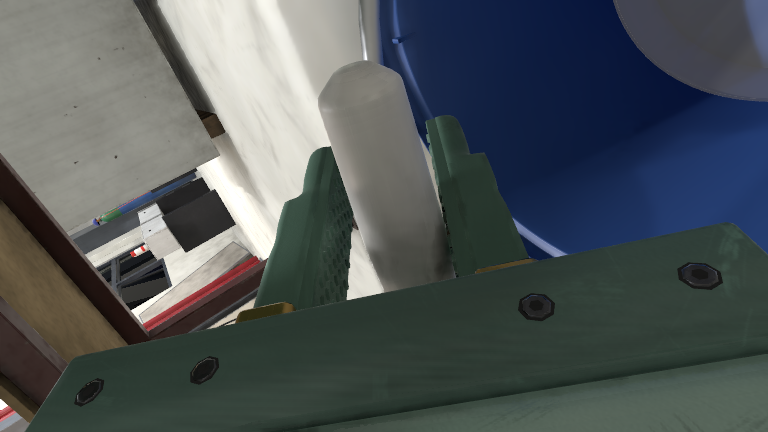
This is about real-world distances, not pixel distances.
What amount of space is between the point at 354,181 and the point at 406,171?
0.44 inches

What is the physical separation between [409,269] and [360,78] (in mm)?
45

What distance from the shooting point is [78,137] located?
2170 mm

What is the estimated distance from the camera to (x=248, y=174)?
2.74m

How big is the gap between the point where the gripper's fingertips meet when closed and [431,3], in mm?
182

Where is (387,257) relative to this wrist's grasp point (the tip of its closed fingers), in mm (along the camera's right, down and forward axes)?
(-1, 31, -52)

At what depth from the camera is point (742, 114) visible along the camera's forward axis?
11.94 inches

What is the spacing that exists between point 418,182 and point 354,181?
0.01m

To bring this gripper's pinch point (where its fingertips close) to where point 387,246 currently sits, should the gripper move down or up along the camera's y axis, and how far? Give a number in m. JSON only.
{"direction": "down", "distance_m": 0.028}

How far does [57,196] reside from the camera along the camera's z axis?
2184mm

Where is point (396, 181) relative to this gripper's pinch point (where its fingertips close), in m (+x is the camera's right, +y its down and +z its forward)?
(0.001, 0.014, -0.063)

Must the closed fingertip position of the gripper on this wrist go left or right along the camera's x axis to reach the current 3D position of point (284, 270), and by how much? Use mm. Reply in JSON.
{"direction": "left", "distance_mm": 25}

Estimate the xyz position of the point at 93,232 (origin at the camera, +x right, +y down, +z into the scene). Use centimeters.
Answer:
(-601.7, 34.2, 886.8)

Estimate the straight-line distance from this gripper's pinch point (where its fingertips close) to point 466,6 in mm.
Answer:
200

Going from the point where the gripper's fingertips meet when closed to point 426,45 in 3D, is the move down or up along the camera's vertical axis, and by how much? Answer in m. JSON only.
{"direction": "up", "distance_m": 0.097}

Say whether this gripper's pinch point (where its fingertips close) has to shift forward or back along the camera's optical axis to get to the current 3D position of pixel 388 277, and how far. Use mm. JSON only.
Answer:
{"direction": "back", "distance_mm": 47}

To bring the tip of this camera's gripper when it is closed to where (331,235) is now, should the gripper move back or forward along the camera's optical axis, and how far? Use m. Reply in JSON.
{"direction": "back", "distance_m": 0.038}

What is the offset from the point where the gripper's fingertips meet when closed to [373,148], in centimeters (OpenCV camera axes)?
(-0.4, 0.8, -6.7)

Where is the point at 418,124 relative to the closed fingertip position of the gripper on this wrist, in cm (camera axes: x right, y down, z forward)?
(2.4, -4.5, 15.9)

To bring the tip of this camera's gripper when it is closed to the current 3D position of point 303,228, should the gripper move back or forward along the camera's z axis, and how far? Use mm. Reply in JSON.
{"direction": "back", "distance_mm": 40}
